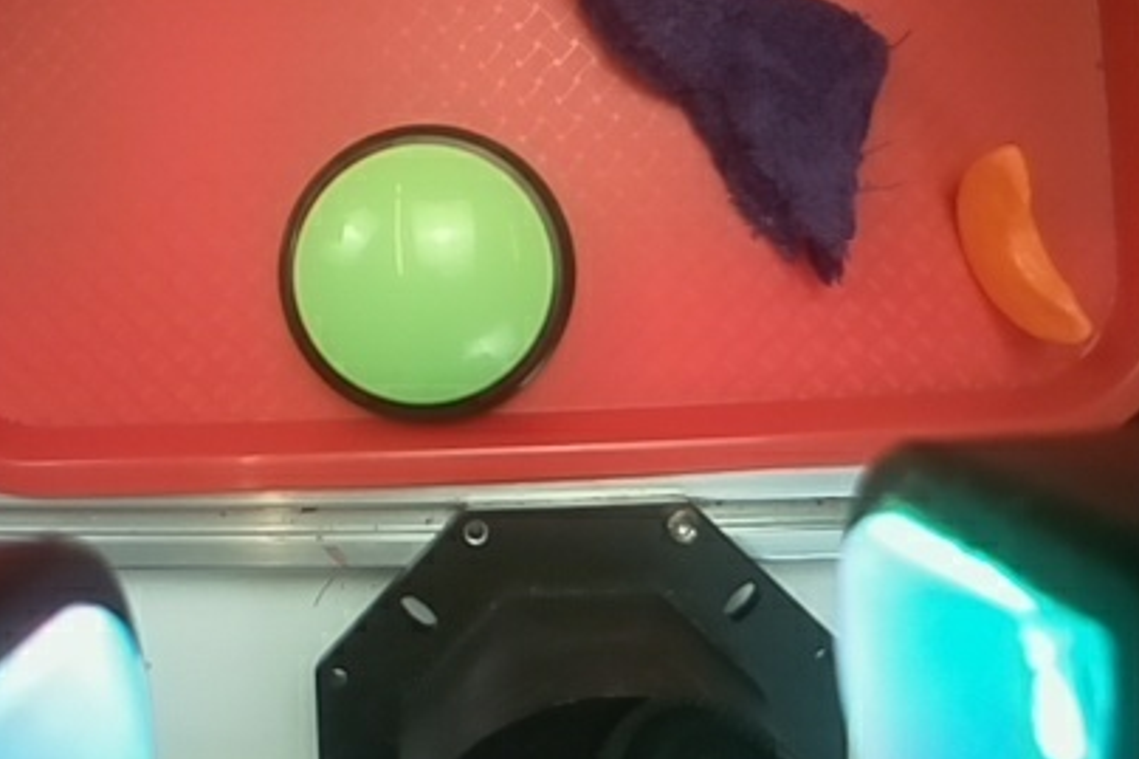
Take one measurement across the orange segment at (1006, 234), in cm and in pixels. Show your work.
True size ≈ 6.2 cm
Endpoints: (976, 158), (1048, 342)
Apparent size = √((1048 - 976)² + (342 - 158)²) = 198 px
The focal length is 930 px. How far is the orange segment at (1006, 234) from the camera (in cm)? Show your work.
Distance = focal length · true size / apparent size = 930 · 6.2 / 198 = 29.1 cm
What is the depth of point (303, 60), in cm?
28.8
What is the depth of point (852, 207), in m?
0.277
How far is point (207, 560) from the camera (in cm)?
28.1
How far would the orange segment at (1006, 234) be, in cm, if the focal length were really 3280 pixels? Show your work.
Distance = focal length · true size / apparent size = 3280 · 6.2 / 198 = 102.7 cm
